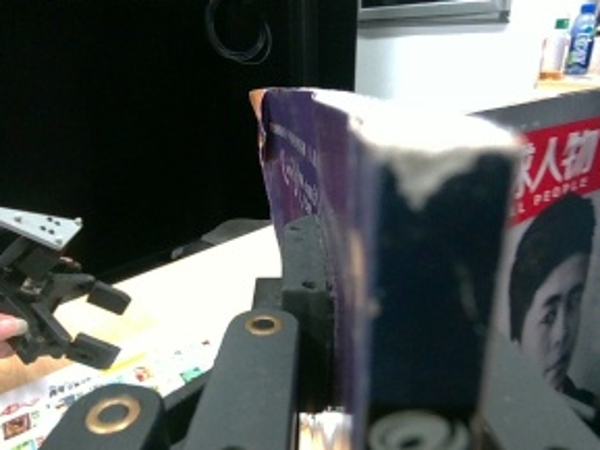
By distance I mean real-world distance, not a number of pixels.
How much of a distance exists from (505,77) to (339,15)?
59.0 cm

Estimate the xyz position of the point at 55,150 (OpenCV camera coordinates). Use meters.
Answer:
(-0.735, -0.224, 1.342)

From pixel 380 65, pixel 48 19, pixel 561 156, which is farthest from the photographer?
pixel 380 65

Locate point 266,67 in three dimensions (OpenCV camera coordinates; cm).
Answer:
(-12.8, -60.6, 172.8)

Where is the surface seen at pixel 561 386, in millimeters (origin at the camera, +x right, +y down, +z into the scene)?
(183, 114, 315)

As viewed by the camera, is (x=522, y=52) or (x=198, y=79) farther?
(x=198, y=79)

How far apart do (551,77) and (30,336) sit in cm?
153.7

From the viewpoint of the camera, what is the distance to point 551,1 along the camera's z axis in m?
1.30

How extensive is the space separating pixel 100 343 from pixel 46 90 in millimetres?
1151

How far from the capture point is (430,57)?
160.7 centimetres

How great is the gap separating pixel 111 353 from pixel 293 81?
144.5cm

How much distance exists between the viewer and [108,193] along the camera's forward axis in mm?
1516

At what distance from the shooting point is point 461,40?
4.953ft

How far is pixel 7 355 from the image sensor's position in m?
0.40

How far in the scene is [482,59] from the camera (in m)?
1.48

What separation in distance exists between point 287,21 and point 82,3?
69.1cm

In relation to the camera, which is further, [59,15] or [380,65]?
[380,65]

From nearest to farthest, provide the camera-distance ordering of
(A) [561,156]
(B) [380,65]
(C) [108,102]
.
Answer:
(A) [561,156]
(C) [108,102]
(B) [380,65]

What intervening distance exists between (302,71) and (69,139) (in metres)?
0.82

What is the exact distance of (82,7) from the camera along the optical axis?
1.27 meters

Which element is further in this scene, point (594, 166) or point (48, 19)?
point (48, 19)

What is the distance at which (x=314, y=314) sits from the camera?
8.1 centimetres

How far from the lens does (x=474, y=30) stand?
1471mm
